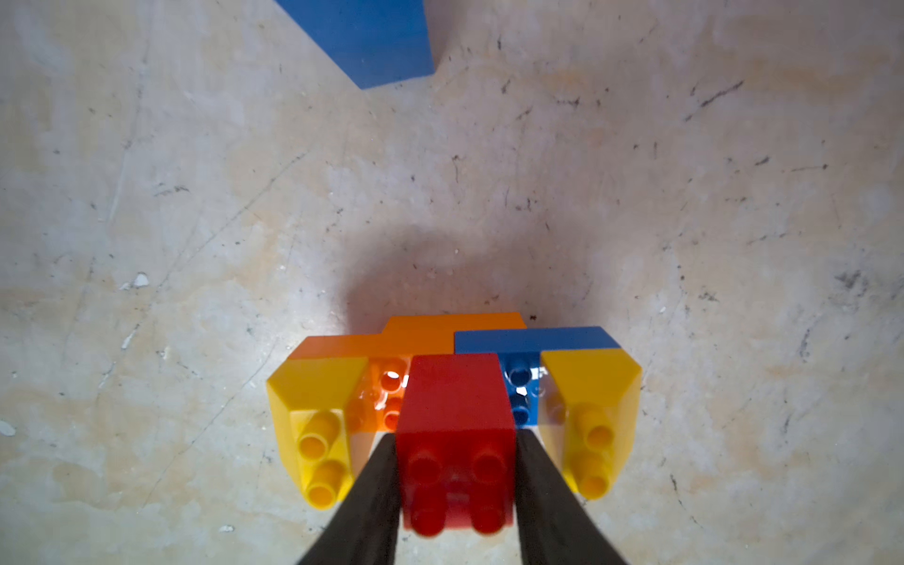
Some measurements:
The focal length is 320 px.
### what move, relative to the hand itself, reaches the red block
left: 0 millimetres, then up: 20 millimetres, then back: 5 millimetres

